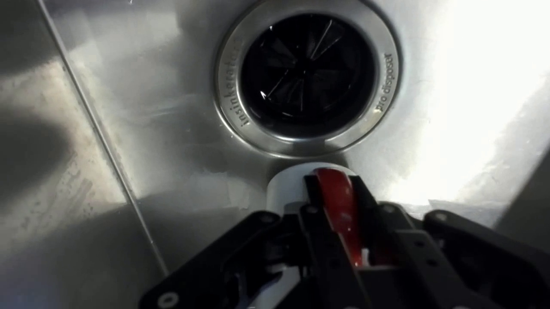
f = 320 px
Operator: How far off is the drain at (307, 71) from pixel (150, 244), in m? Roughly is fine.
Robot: 0.22
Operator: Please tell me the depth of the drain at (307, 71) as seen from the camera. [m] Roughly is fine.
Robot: 0.22
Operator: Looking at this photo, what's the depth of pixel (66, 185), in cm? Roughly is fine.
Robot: 18
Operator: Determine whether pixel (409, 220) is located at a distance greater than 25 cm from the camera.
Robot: no
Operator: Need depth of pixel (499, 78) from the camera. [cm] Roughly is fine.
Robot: 20
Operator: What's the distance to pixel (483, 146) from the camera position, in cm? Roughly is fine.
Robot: 23
